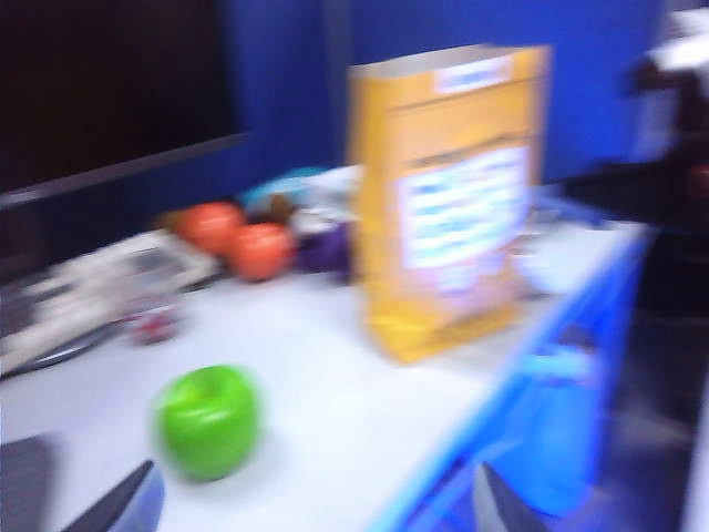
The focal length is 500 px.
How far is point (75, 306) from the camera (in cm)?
59.0
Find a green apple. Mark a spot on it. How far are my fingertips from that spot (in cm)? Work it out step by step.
Where the fingertips would meet: at (314, 469), depth ~ 9.5 cm
Green apple: at (207, 409), depth ~ 36.7 cm
Forward = object depth - fingertip depth = 36.7 - 9.5 = 27.2 cm
Right of the fingertips ~ -10.4 cm
Down from the fingertips ~ 6.6 cm
Total distance = sqrt(forward**2 + right**2 + down**2) = sqrt(27.2**2 + (-10.4)**2 + 6.6**2) = 29.9 cm
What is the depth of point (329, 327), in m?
0.579
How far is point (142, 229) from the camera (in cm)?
79.4
